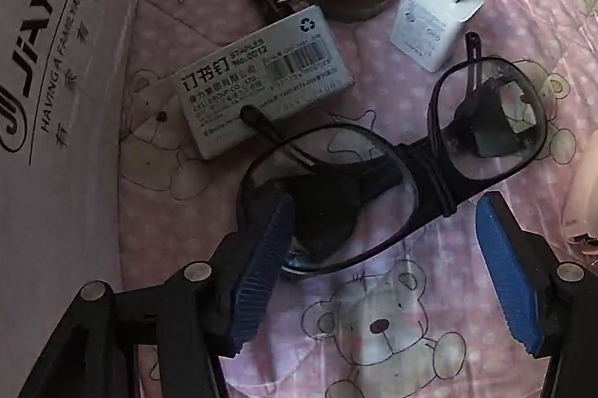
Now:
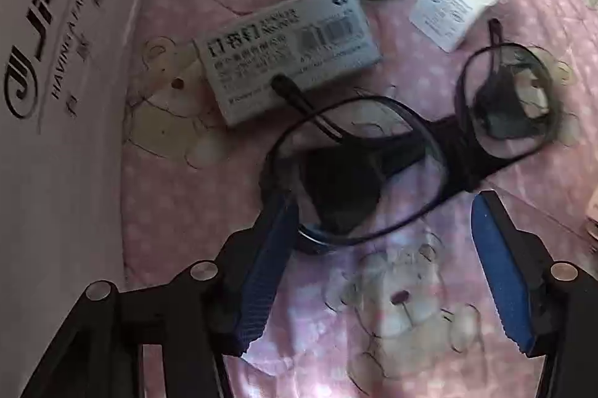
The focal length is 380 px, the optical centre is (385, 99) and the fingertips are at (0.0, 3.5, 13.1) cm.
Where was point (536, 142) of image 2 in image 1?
[523, 159]
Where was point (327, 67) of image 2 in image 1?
[296, 95]
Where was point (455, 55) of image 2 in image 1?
[437, 74]
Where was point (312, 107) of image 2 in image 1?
[281, 136]
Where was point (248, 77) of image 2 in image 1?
[220, 110]
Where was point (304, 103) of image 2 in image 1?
[274, 133]
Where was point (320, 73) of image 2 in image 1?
[290, 102]
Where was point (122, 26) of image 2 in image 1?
[112, 58]
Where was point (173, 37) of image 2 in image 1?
[156, 70]
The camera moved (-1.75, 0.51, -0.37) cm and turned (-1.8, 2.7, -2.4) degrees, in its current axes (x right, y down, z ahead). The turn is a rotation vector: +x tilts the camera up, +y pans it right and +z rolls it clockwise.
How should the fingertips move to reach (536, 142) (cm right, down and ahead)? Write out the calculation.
Match in image 1: (523, 159)
Lens distortion: small
With the camera's turn undone = (523, 159) rotated by (1.8, -2.7, 2.4) degrees = (500, 151)
Disparity in x = 500 - 536 = -36 px
Pixels from centre = 500 - 385 = 115 px
Depth = (focal length · move right - pixels from centre · move ahead) / disparity = (380 · (-1.75) - 115 · (-0.37)) / (-36) = (-665 - (-42.55)) / (-36) = -622.45 / (-36) = 17.3 cm
Right of the camera ≈ 7.3 cm
Down from the camera ≈ 2.1 cm
Offset = (right, down, depth) - fingertips = (7.3, 2.1, 17.3) - (0.0, 3.5, 13.1) = (7.3, -1.4, 4.2) cm
Would the fingertips close on that exact spot? no
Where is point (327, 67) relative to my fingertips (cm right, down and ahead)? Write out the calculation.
Match in image 1: (296, 95)
Lens distortion: small
With the camera's turn undone = (296, 95) rotated by (1.8, -2.7, 2.4) degrees = (277, 79)
Disparity in x = 277 - 327 = -50 px
Pixels from centre = 277 - 385 = -108 px
Depth = (focal length · move right - pixels from centre · move ahead) / disparity = (380 · (-1.75) - (-108) · (-0.37)) / (-50) = (-665 - 39.96) / (-50) = -704.96 / (-50) = 14.1 cm
Right of the camera = (x - centre x) · depth / focal length = (327 - 385) · 14.1 / 380 = -2.2 cm
Down from the camera = (y - centre y) · depth / focal length = (67 - 99) · 14.1 / 380 = -1.2 cm
Offset = (right, down, depth) - fingertips = (-2.2, -1.2, 14.1) - (0.0, 3.5, 13.1) = (-2.2, -4.7, 1.0) cm
Would the fingertips close on that exact spot? no
